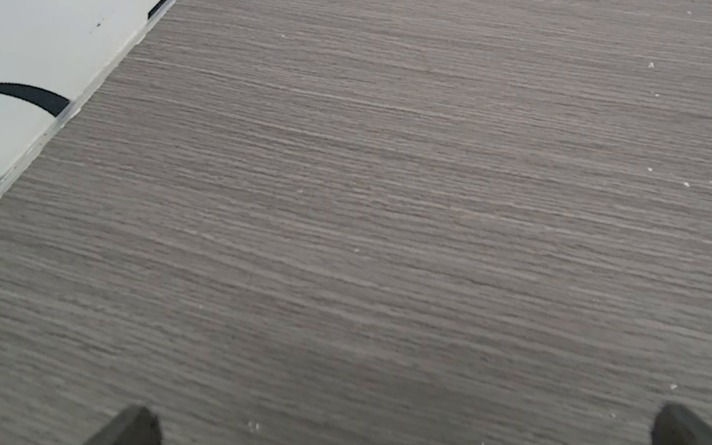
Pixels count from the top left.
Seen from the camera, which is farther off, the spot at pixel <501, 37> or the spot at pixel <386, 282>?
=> the spot at pixel <501, 37>
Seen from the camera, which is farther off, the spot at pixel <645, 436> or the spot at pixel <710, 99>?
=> the spot at pixel <710, 99>
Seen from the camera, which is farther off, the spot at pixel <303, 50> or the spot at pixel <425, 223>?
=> the spot at pixel <303, 50>
